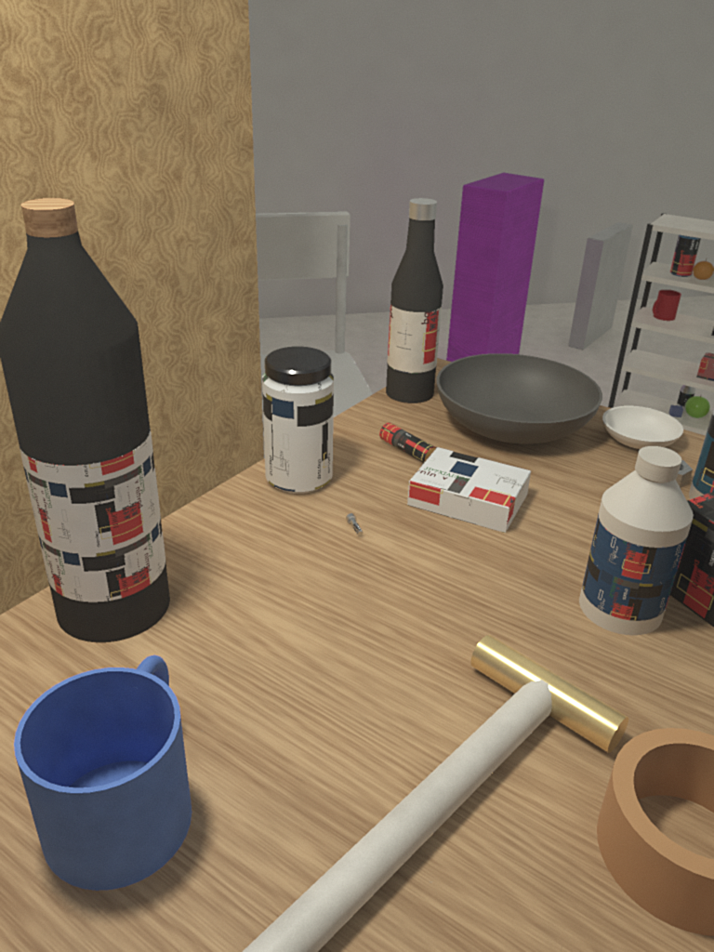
Please compute the straight-line distance between the spot at (323, 409) and the battery at (406, 442). No need to be exact. Write numbers in words.
fourteen centimetres
Could you estimate how far the mug at (101, 749) is from the camera? No need to be exact. Write numbers in words.
fifty centimetres
The battery at (406, 442) nearer to the lens than the jar at (297, 418)? Return a boolean.
false
For the log: distance between the bottle at (84, 433) and the jar at (297, 418)? No need to be exact. Write numbers in words.
twenty-six centimetres
Of the two, the bottle at (84, 433) and the spot at (657, 120), which is closest to the camera?
the bottle at (84, 433)
Would the spot at (146, 72) be more than 200 centimetres from the camera in this shot? Return a boolean.
false
Estimate, in the real 3D scene, the distance from the mug at (101, 749) to the spot at (14, 302). No need to be exact. Write numbers in words.
twenty-eight centimetres
